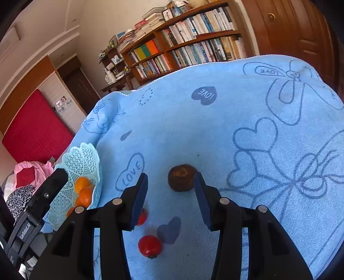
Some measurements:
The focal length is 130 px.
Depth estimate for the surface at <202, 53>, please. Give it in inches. 38.8 inches
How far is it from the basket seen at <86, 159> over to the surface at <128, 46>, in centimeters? 168.2 centimeters
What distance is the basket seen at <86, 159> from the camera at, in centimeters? 28.2 centimeters
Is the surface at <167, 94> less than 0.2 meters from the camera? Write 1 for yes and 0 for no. 0
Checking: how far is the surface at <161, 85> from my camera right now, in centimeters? 40.7 centimeters
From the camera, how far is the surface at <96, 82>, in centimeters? 384.3 centimeters
